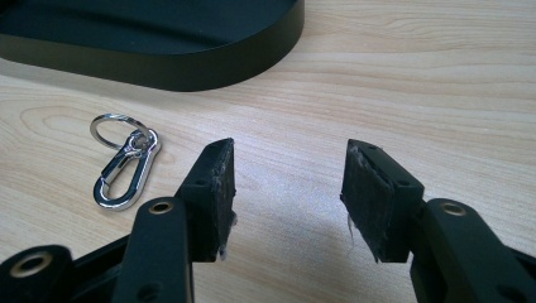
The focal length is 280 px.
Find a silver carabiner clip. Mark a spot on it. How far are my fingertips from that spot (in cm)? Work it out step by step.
Where the fingertips would meet: pixel (289, 172), depth ≈ 11.2 cm
Silver carabiner clip: pixel (142, 145), depth ≈ 15.4 cm
Forward = object depth − fingertip depth = 15.4 − 11.2 = 4.2 cm
Right of the fingertips ≈ -7.9 cm
Down from the fingertips ≈ -1.2 cm
Distance = √(forward² + right² + down²) = √(4.2² + (-7.9)² + (-1.2)²) = 9.0 cm
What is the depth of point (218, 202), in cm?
7.5
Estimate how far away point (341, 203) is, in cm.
13.1
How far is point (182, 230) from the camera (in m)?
0.061
